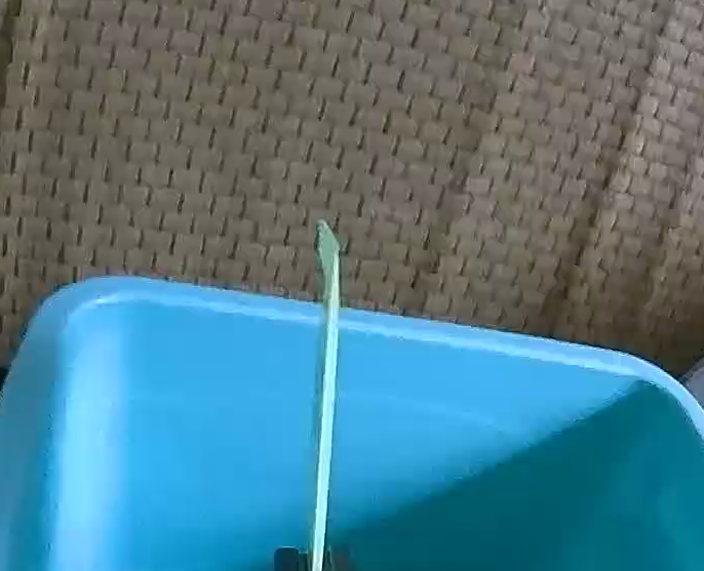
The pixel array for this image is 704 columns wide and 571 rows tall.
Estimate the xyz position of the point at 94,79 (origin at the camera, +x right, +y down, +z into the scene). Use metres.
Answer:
(-0.125, -0.105, 0.357)

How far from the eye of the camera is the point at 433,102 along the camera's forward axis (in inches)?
15.50

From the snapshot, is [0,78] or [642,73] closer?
[0,78]

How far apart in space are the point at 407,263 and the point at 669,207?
0.539 ft

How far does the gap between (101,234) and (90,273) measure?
0.92 inches

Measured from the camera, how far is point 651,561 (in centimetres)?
27.6

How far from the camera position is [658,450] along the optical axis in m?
0.286

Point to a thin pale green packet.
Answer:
(323, 410)

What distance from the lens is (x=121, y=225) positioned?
39.2cm

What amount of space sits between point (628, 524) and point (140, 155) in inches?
11.41

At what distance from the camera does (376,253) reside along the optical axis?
424mm

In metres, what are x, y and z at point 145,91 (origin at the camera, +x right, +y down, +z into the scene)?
(-0.101, -0.098, 0.365)

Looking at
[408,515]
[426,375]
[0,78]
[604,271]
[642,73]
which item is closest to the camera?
[426,375]

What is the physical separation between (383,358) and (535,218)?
19.0 cm

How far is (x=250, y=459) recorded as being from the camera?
0.949ft

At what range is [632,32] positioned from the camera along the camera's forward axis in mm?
390

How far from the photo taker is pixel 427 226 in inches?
16.58

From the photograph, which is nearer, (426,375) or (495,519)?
(426,375)
